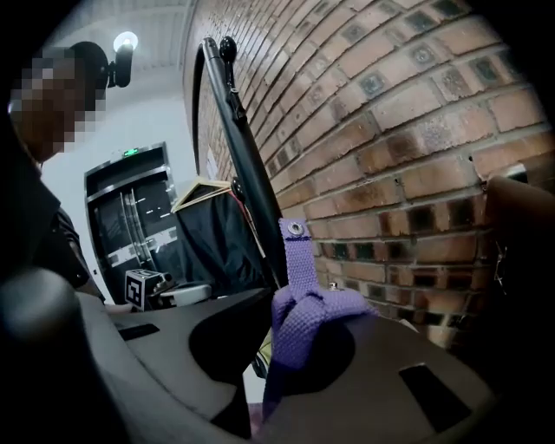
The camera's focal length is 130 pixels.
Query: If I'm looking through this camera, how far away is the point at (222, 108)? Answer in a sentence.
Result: Its depth is about 106 mm.
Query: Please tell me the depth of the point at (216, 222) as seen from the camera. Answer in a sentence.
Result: That's 740 mm.
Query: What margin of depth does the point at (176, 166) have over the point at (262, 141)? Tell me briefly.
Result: Roughly 1659 mm farther from the camera.
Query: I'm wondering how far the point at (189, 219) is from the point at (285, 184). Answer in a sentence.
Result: That's roughly 664 mm.
